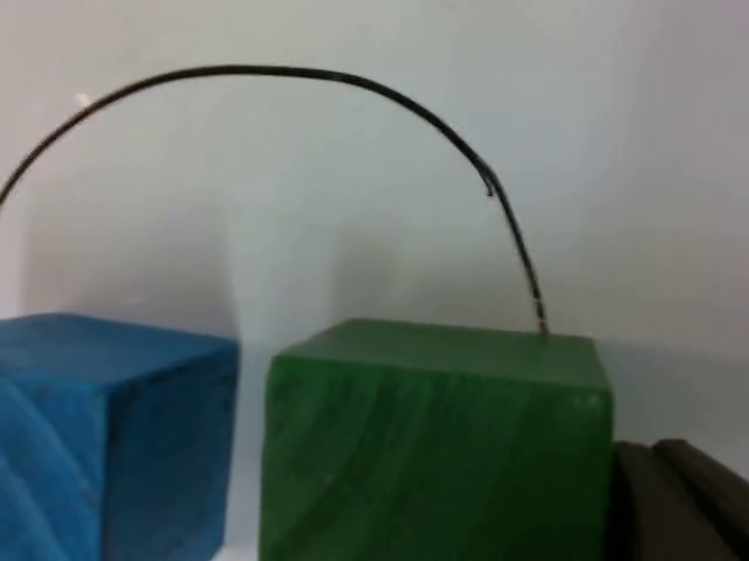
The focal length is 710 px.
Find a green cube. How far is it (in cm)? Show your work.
Position in the image: (433, 444)
Edges: (265, 440), (612, 440)
Size in pixels = 612 - 265 = 347 px
Actual size ≈ 4.9 cm
Depth = focal length · actual size / size in pixels = 710 · 4.9 / 347 = 10.0 cm
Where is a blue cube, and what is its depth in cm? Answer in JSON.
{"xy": [111, 434], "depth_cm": 11.5}
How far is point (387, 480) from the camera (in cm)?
10.1
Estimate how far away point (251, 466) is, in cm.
16.2
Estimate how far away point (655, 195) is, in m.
0.138
